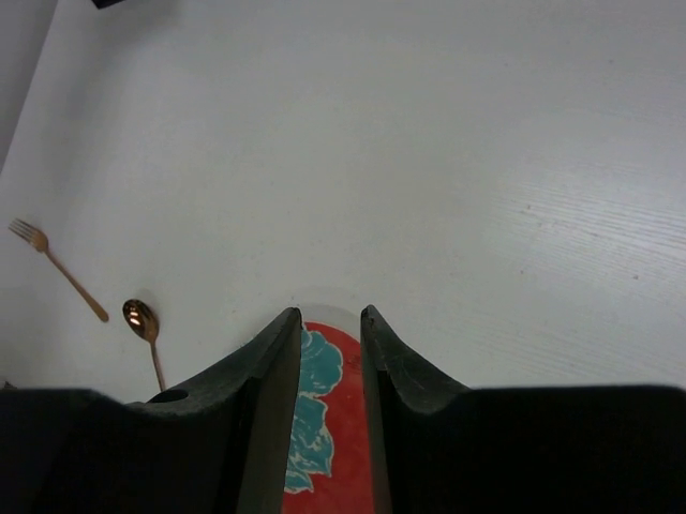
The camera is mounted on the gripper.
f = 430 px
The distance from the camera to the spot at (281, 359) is 10 cm.
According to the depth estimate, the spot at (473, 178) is 39 cm from the camera.
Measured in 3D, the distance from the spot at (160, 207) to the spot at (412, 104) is 32 cm.
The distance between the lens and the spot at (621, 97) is 36 cm.
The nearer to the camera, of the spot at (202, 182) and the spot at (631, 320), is the spot at (631, 320).
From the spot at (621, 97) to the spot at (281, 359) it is 39 cm.
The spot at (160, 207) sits 52 cm from the camera.
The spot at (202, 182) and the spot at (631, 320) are 45 cm apart.
